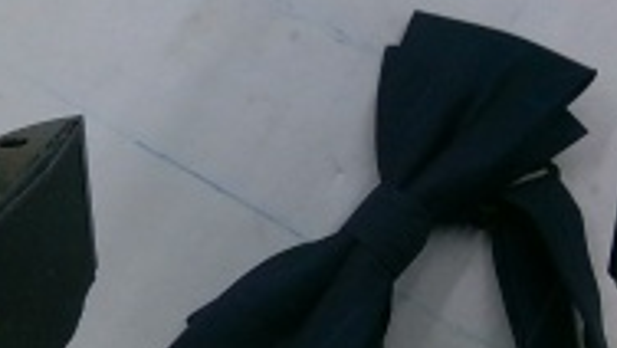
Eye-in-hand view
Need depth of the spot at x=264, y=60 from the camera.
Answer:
7.9 inches
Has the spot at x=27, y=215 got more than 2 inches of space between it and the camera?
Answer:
Yep
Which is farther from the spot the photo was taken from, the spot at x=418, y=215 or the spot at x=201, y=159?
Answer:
The spot at x=201, y=159
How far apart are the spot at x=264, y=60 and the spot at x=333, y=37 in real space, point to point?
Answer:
0.8 inches
